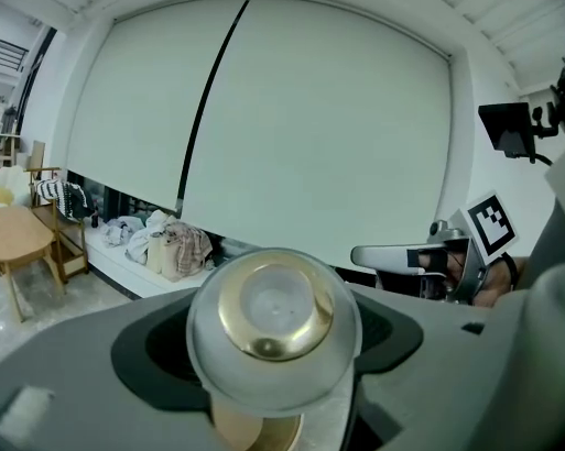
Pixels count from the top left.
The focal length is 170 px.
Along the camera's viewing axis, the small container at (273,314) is 0.081 metres out.
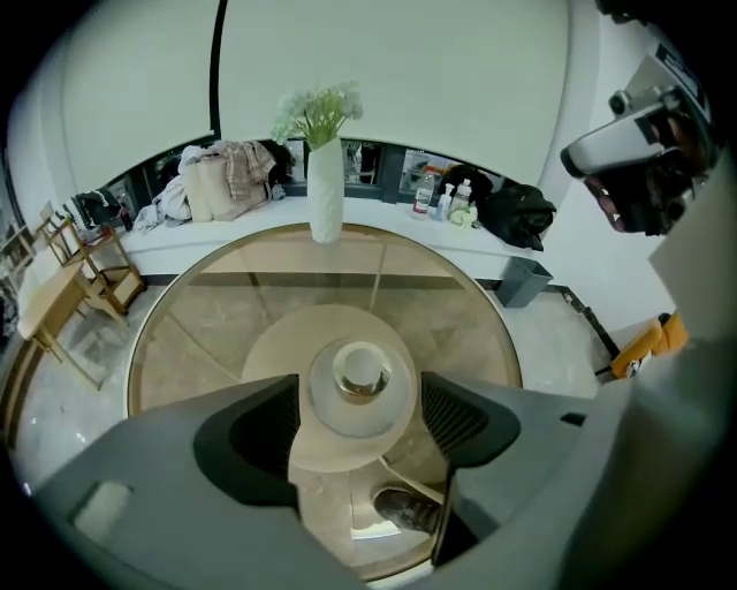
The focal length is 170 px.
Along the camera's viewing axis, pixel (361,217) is 0.716 metres out.
